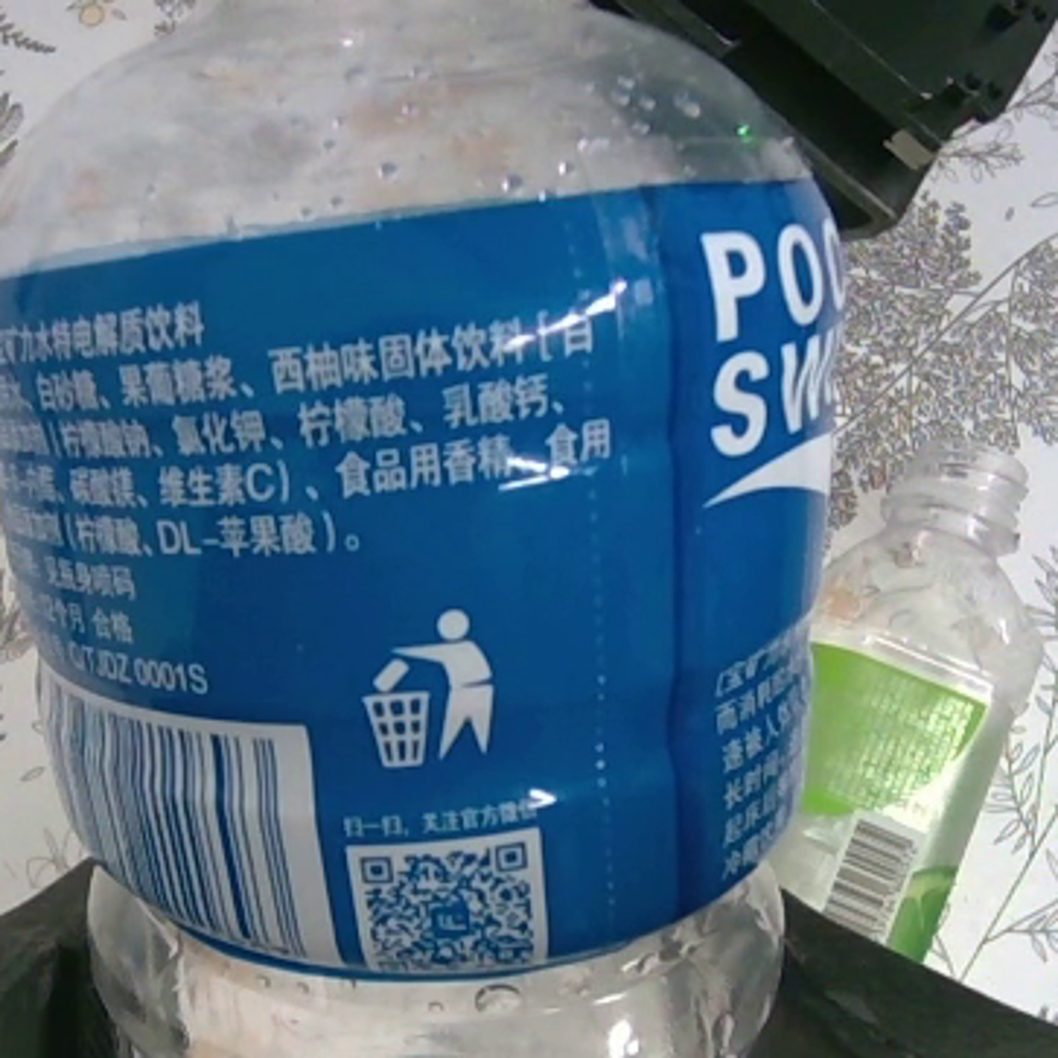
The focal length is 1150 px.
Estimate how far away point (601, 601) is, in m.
0.064
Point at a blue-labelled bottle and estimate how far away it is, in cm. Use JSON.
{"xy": [400, 324], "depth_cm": 5.9}
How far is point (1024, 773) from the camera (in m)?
0.311
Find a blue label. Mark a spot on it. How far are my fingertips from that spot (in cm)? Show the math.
Where the fingertips would meet: pixel (427, 843), depth: about 14.9 cm
Blue label: pixel (412, 523), depth: about 6.1 cm
Forward = object depth - fingertip depth = 6.1 - 14.9 = -8.8 cm
Right of the fingertips: about -0.2 cm
Down from the fingertips: about -2.8 cm
Straight-line distance = sqrt(forward^2 + right^2 + down^2) = sqrt((-8.8)^2 + (-0.2)^2 + (-2.8)^2) = 9.2 cm
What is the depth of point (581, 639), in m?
0.065
